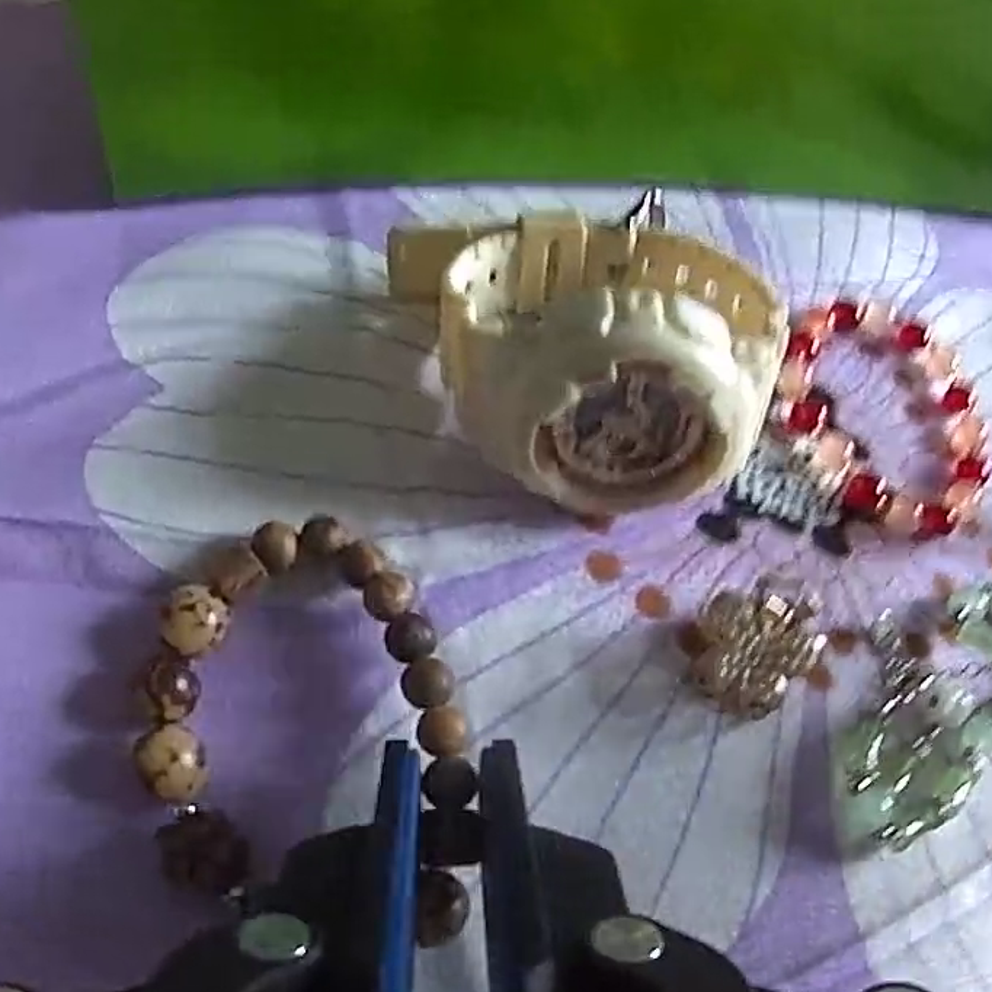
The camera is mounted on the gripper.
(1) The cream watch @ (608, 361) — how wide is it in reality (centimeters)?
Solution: 5.9 centimeters
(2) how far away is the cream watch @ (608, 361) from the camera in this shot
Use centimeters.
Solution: 13.2 centimeters
